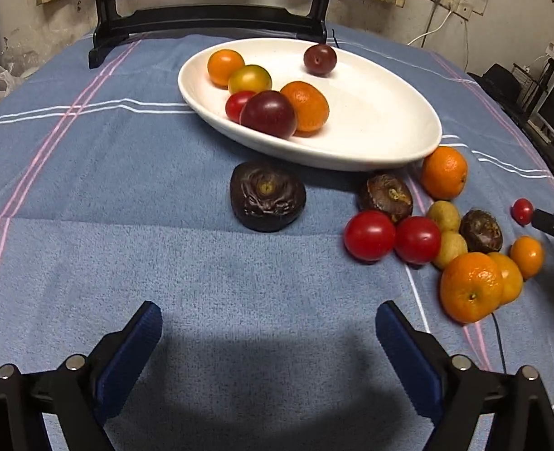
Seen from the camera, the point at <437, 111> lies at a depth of 13.2in.
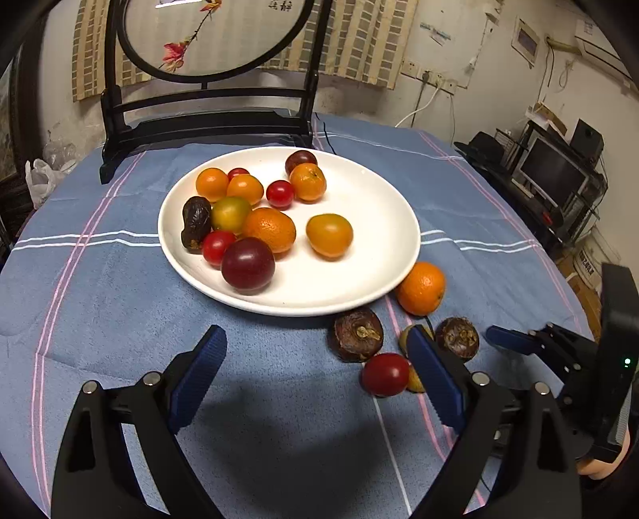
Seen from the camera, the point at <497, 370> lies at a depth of 6.6in.
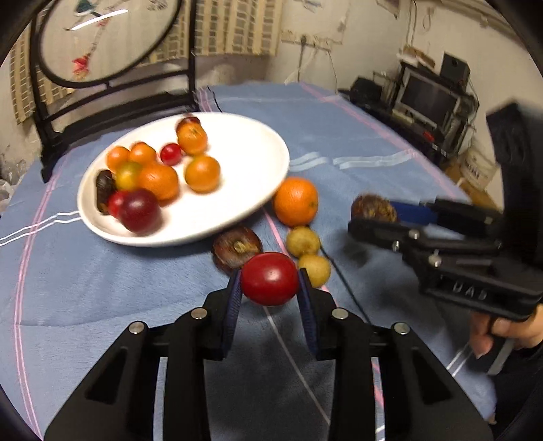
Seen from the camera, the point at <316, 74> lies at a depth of 39.7in.
